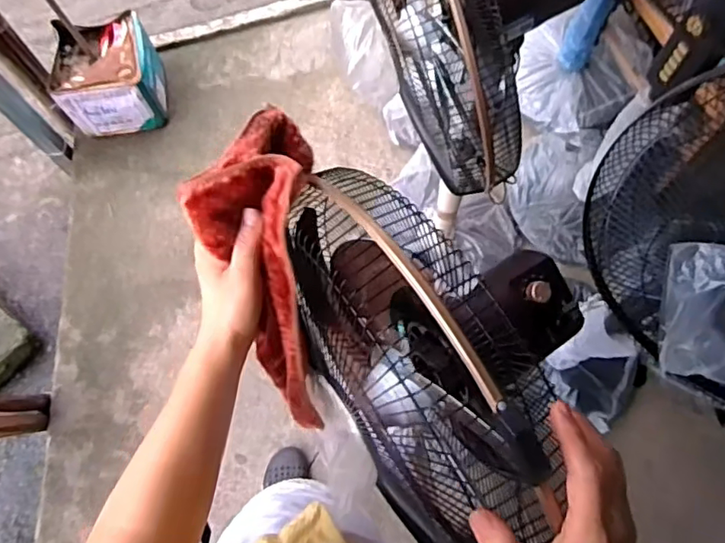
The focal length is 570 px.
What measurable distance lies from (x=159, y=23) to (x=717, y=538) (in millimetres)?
2580

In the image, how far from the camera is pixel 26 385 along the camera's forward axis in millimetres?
1686

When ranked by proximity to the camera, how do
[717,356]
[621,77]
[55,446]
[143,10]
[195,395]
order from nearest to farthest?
[195,395]
[717,356]
[55,446]
[621,77]
[143,10]

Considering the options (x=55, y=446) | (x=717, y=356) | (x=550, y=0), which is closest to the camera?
(x=717, y=356)

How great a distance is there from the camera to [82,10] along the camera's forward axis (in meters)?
2.309

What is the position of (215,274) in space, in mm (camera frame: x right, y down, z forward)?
(-113, 2, 442)

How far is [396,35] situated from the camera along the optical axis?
0.688 metres

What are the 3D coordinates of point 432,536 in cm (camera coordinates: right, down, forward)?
(5.7, 21.6, 46.6)

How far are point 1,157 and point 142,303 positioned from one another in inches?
40.07

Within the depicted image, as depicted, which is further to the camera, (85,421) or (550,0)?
(85,421)

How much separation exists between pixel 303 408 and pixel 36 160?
190.6cm

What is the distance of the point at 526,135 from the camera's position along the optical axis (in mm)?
1596

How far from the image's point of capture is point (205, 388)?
441 mm

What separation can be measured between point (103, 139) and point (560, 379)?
4.468 ft

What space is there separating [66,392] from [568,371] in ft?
3.975

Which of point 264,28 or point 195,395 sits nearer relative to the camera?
point 195,395

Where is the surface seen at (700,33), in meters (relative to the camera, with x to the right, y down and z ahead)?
(0.537, -0.380, 0.912)

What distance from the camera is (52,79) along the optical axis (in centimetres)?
146.4

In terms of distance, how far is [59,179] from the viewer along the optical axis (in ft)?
6.610

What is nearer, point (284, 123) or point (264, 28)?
point (284, 123)

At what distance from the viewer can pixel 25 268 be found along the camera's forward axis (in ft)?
5.994

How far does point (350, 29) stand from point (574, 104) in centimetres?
106.4

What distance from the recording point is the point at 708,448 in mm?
1358
